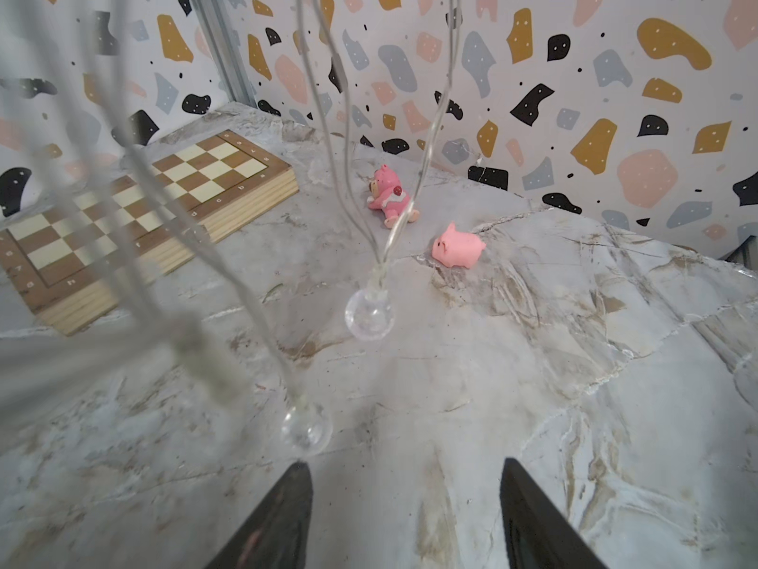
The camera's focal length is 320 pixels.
[request] Forward distance along the gripper's axis, fingertips to the pink toy at (x=458, y=247)? Reply in plain English.
[reply] 21.4 cm forward.
[request] how far are the fingertips from the bulb at (x=367, y=315)? Reply in plain English.
[reply] Around 18.1 cm to the bulb at (x=367, y=315).
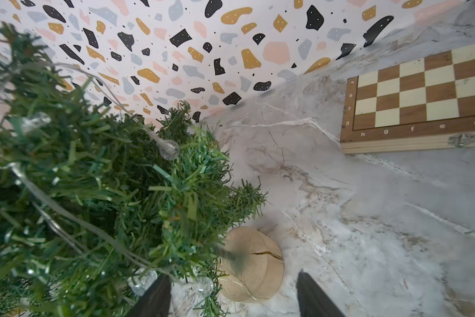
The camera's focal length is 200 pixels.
[request] Forward distance along the gripper's axis, fingertips to the wooden chessboard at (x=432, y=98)? Reply in plain English.
[reply] 19.5 cm forward.
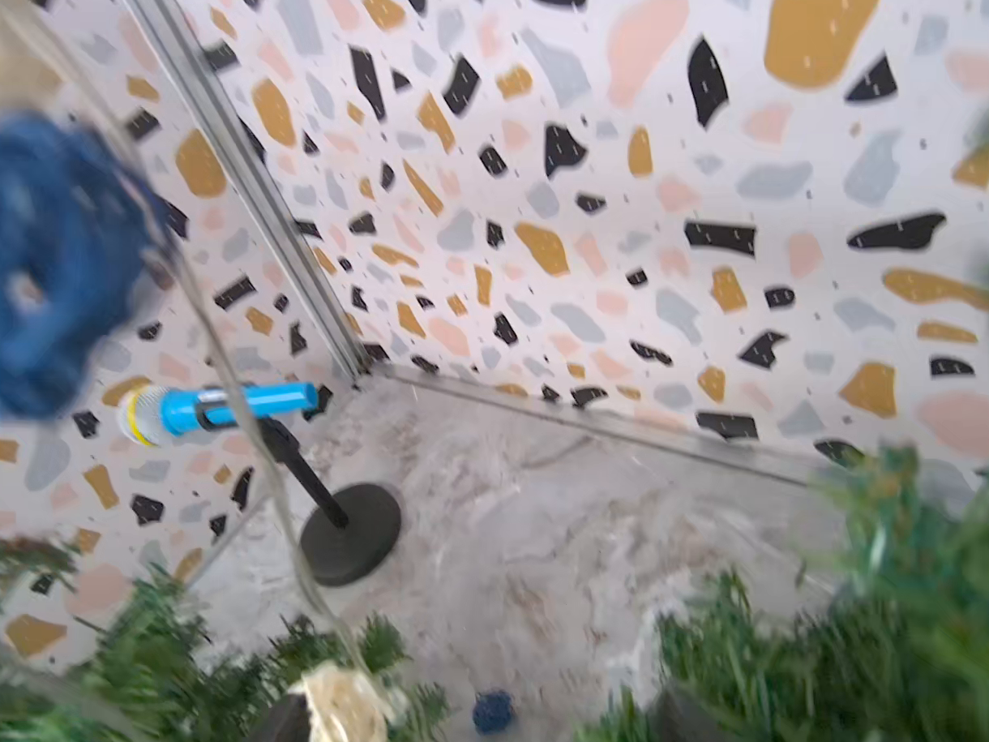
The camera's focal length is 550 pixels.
[request] Forward distance along the gripper's axis, fingertips to the blue ball at (x=492, y=705)? Reply in plain English.
[reply] 21.9 cm forward.
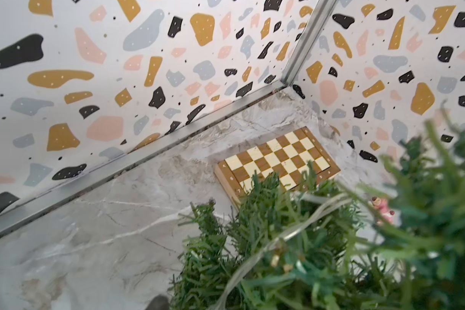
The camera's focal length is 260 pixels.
[request] Forward distance along the gripper's axis, fingertips to the wooden chessboard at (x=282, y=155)? Reply in plain English.
[reply] 40.0 cm forward.
